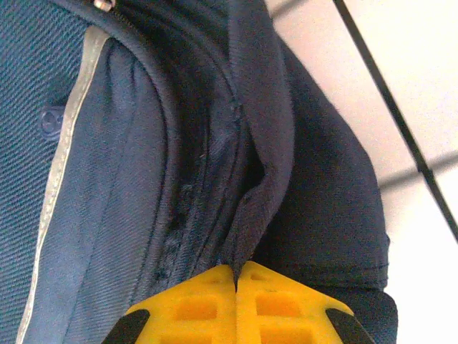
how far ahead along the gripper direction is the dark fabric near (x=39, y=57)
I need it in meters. 0.081 meters
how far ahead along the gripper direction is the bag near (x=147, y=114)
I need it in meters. 0.058 meters
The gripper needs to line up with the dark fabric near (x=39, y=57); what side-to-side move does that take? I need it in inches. left: 3.8 inches
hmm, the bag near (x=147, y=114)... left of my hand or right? left
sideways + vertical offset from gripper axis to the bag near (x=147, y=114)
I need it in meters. left: 0.039 meters; up: 0.040 meters
